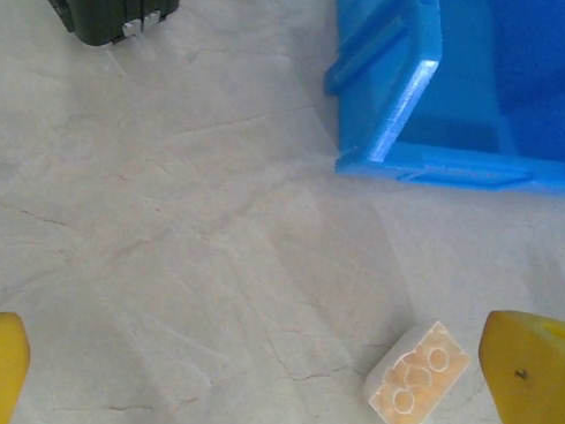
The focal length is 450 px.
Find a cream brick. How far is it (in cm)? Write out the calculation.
Location: (417, 393)
Opposite edges: (380, 416), (451, 336)
Size in pixels = √((451 - 380)² + (416 - 336)²) = 107 px
Physical size ≈ 6.3 cm
Depth = focal length × physical size / size in pixels = 450 × 6.3 / 107 = 26.5 cm
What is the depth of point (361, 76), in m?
0.264
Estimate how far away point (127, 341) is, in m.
0.244
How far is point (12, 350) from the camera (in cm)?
8.8
